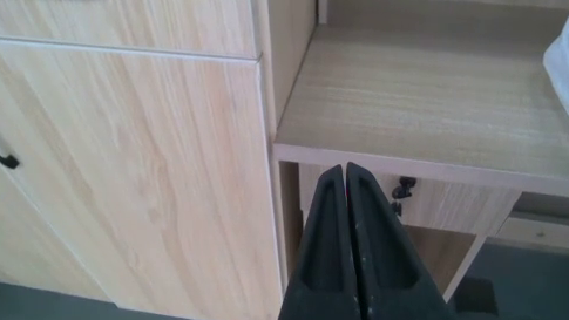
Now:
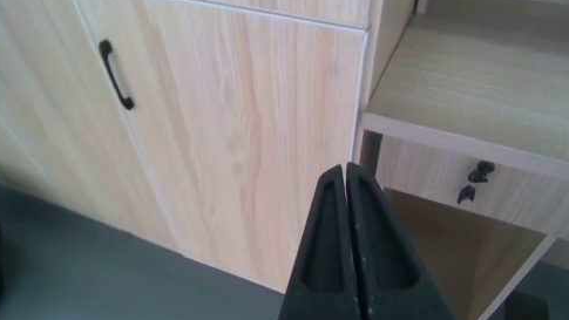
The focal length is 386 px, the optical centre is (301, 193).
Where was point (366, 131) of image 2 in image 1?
[281, 162]
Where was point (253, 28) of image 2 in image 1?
[134, 69]
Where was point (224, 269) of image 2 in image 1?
[164, 313]
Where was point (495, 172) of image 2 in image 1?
[417, 186]
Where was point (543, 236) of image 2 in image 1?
[474, 236]
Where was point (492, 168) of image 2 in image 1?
[413, 182]
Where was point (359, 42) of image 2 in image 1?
[252, 73]
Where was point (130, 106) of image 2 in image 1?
[14, 164]
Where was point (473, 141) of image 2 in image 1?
[389, 158]
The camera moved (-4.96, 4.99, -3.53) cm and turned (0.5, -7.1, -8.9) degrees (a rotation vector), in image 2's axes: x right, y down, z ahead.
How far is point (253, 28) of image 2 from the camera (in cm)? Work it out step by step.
In image 1: (134, 69)
Lens distortion: small
Without the rotation = (134, 69) rotated by (-0.5, 7.1, 8.9) degrees = (208, 58)
Shift in x = 208 - 253 = -45 px
Pixels from centre = 208 - 301 = -93 px
Depth = (focal length × move right - pixels from centre × move ahead) / shift = (386 × (-4.96) - (-93) × (-3.53)) / (-45) = (-1914.56 - 328.29) / (-45) = -2242.85 / (-45) = 49.8 cm
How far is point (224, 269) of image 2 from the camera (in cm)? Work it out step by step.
In image 1: (164, 313)
Lens distortion: small
Without the rotation = (164, 313) rotated by (-0.5, 7.1, 8.9) degrees = (199, 294)
Shift in x = 199 - 224 = -25 px
Pixels from centre = 199 - 301 = -102 px
Depth = (focal length × move right - pixels from centre × move ahead) / shift = (386 × (-4.96) - (-102) × (-3.53)) / (-25) = (-1914.56 - 360.06) / (-25) = -2274.62 / (-25) = 91.0 cm
